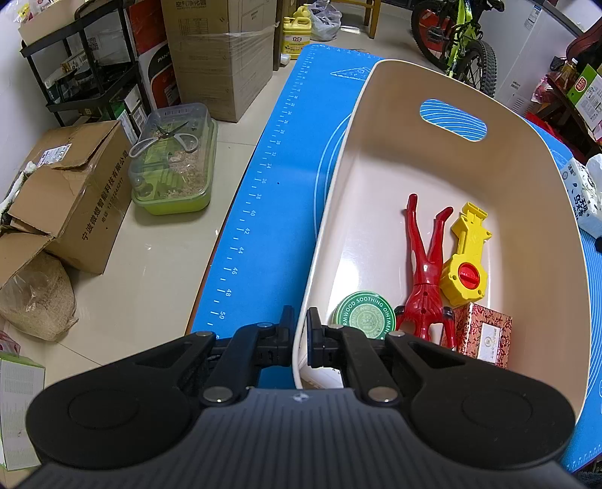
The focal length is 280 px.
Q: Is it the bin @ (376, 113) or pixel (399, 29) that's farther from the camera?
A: pixel (399, 29)
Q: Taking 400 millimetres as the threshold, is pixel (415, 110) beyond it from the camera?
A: no
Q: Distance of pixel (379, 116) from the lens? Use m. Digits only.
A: 0.264
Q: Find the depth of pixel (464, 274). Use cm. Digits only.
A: 22.3
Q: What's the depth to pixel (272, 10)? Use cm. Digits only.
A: 78.9
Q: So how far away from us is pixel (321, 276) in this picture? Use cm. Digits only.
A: 23.0
